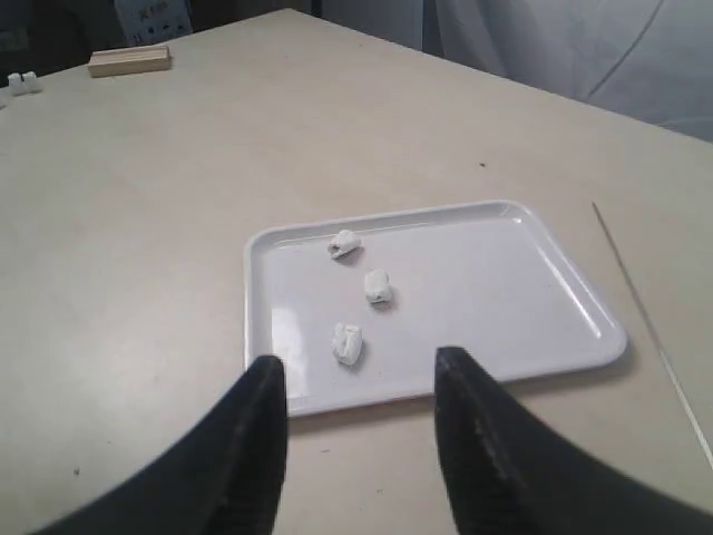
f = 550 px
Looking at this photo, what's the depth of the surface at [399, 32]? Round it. About 127 cm.
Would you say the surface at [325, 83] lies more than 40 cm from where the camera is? Yes.
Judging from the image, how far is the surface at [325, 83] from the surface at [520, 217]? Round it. About 38 cm.
